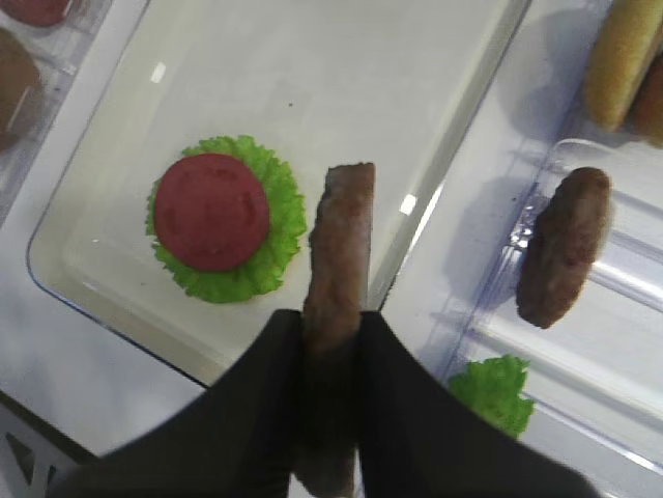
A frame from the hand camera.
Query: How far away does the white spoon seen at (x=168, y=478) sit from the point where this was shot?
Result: This image doesn't seem to have a white spoon in it.
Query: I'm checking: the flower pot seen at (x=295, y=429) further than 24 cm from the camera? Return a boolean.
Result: This image doesn't seem to have a flower pot in it.
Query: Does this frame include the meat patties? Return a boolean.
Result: True
